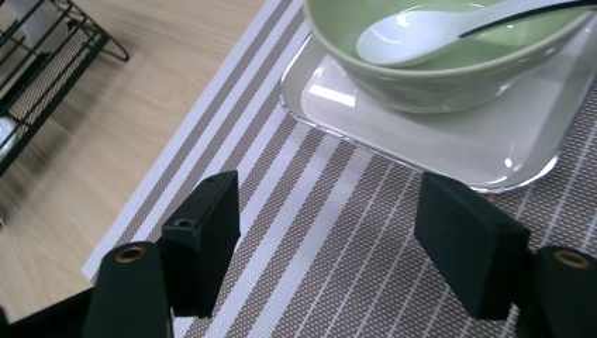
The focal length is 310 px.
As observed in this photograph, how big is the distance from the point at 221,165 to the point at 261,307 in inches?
3.86

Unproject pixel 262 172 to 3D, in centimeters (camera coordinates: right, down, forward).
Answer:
(-2.3, 0.2, 20.2)

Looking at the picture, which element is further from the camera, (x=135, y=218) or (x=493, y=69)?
(x=135, y=218)

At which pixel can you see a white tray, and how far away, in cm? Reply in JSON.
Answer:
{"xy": [452, 137], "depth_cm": 16.3}

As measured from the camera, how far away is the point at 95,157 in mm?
268

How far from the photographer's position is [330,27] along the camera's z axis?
0.15 m

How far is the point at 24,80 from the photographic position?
1.028ft

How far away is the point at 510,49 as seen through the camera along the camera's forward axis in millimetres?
157

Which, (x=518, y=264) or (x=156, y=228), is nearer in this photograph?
(x=518, y=264)

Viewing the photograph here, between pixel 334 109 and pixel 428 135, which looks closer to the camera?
pixel 428 135

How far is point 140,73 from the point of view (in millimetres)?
290

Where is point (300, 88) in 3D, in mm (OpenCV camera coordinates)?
(2, -55, 209)

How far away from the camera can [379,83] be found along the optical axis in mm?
127

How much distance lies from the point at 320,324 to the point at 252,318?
0.04m

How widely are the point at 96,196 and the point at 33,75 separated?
150 mm

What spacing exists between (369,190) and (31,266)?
0.27 meters

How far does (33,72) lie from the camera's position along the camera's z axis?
315mm

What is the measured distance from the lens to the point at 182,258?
6.8 centimetres
